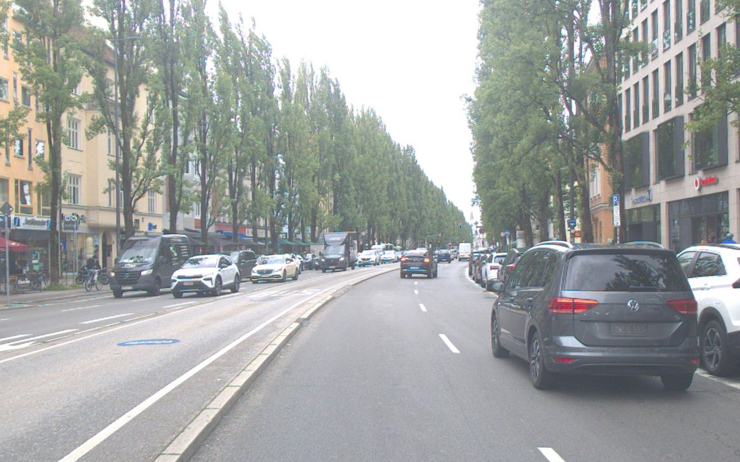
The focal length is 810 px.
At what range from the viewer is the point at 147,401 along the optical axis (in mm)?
7811

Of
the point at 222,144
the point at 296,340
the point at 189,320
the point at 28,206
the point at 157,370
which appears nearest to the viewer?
the point at 157,370

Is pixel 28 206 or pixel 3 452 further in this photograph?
pixel 28 206

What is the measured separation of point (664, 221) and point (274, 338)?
3876cm

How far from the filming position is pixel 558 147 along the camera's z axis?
137 ft

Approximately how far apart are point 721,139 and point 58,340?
3329cm

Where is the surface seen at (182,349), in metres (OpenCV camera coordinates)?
(-2.82, 1.70, 12.10)

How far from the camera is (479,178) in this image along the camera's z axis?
75.1m

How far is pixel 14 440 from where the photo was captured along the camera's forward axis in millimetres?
6195

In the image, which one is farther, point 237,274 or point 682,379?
point 237,274

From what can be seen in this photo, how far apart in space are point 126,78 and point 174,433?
62691mm

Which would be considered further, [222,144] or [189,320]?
[222,144]

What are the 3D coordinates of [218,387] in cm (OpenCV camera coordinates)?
(-161, 159, 855)

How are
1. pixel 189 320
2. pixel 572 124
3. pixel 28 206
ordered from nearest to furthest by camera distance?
pixel 189 320 < pixel 572 124 < pixel 28 206

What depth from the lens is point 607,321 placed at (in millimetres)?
8228

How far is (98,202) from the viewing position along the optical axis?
5818cm

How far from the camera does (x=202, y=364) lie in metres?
10.5

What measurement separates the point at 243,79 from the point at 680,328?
2657 inches

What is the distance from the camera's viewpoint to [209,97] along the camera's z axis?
63.9 metres

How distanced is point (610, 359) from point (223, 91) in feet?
196

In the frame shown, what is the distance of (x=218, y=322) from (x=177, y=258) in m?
21.4

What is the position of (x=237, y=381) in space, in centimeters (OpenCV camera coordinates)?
(-148, 159, 892)

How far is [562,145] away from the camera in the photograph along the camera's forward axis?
41352 millimetres
